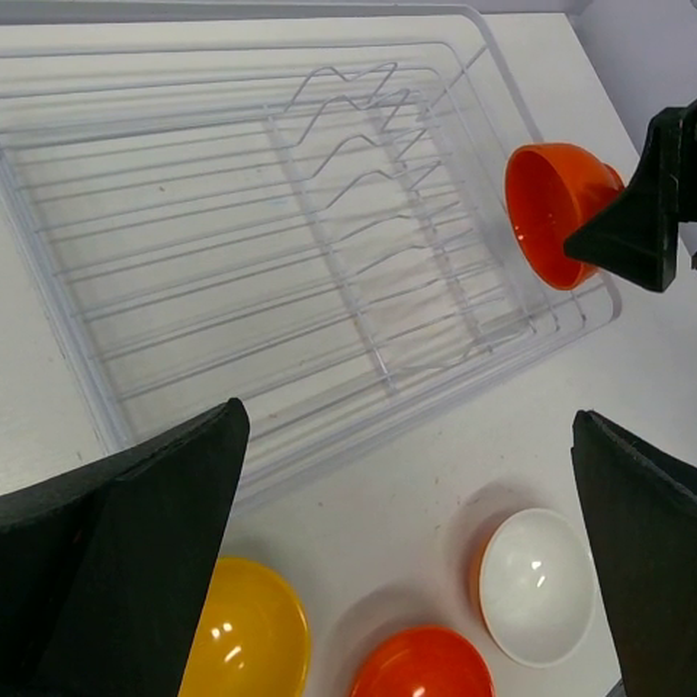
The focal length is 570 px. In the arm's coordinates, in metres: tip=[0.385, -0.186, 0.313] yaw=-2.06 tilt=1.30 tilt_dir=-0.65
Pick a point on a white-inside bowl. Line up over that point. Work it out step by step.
White-inside bowl: pixel (537, 581)
Where the gripper would land: (214, 512)
Error right in the picture ≈ 0.276 m
Error up in the picture ≈ -0.042 m
Picture right, in the arm's axes = (cos(yaw), sin(yaw)) = (cos(-2.06), sin(-2.06)) = (-0.470, -0.883)
Picture up, in the arm's axes = (-sin(yaw), cos(yaw)) = (0.883, -0.470)
Move = error right · picture right + error up · picture up = 0.276 · (-0.470, -0.883) + (-0.042) · (0.883, -0.470) = (-0.167, -0.224) m
Target = tip + move = (0.385, -0.186) + (-0.167, -0.224) = (0.218, -0.410) m
Length of the move = √((-0.167)² + (-0.224)²) = 0.279 m
Lined up before the move (within 0.02 m)? 0.279 ≥ 0.02, so no
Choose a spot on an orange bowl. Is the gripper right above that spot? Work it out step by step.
Orange bowl: pixel (540, 180)
Where the gripper would land: (214, 512)
Error right in the picture ≈ 0.174 m
Error up in the picture ≈ 0.240 m
Picture right, in the arm's axes = (cos(yaw), sin(yaw)) = (cos(-2.06), sin(-2.06)) = (-0.470, -0.883)
Picture up, in the arm's axes = (-sin(yaw), cos(yaw)) = (0.883, -0.470)
Move = error right · picture right + error up · picture up = 0.174 · (-0.470, -0.883) + 0.240 · (0.883, -0.470) = (0.130, -0.266) m
Target = tip + move = (0.385, -0.186) + (0.130, -0.266) = (0.515, -0.452) m
Length of the move = √(0.130² + (-0.266)²) = 0.296 m
Lined up (within 0.02 m)? 0.296 ≥ 0.02, so no
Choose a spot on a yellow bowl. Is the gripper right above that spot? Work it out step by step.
Yellow bowl: pixel (250, 649)
Where the gripper would land: (214, 512)
Error right in the picture ≈ 0.029 m
Error up in the picture ≈ -0.083 m
Picture right, in the arm's axes = (cos(yaw), sin(yaw)) = (cos(-2.06), sin(-2.06)) = (-0.470, -0.883)
Picture up, in the arm's axes = (-sin(yaw), cos(yaw)) = (0.883, -0.470)
Move = error right · picture right + error up · picture up = 0.029 · (-0.470, -0.883) + (-0.083) · (0.883, -0.470) = (-0.087, 0.013) m
Target = tip + move = (0.385, -0.186) + (-0.087, 0.013) = (0.298, -0.173) m
Length of the move = √((-0.087)² + 0.013²) = 0.088 m
Lined up (within 0.02 m)? 0.088 ≥ 0.02, so no
